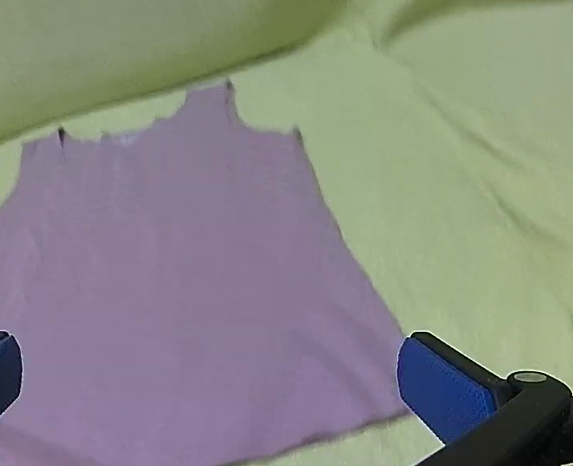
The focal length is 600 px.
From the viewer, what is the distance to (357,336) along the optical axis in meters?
0.393

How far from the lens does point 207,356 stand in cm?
39.9

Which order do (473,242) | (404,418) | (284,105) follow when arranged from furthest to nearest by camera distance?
1. (284,105)
2. (473,242)
3. (404,418)

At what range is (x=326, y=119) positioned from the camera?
61.6 cm

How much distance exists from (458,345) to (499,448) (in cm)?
32.1

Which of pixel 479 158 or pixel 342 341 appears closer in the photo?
pixel 342 341

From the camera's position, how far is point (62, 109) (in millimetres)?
720

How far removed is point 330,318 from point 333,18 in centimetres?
48.5

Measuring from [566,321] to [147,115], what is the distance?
516 millimetres

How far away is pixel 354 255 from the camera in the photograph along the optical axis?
458 millimetres

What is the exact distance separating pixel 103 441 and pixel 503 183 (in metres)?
0.374

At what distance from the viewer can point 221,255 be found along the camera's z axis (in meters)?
0.473

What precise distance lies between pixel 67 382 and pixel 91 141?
34.6cm

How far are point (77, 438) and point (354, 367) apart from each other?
0.185 m

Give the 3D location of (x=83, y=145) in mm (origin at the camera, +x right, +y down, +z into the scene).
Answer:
(-230, -99, 654)

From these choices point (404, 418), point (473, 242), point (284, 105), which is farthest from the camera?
point (284, 105)

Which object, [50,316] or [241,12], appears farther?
[241,12]

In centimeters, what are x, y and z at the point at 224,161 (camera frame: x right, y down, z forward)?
(-6.0, -7.0, 57.8)

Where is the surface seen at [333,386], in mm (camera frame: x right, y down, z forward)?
(30, 96, 366)

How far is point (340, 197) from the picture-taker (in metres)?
0.514

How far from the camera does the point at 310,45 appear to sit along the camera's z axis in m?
0.758

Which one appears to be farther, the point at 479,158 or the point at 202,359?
the point at 479,158

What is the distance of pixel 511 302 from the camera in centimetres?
39.8
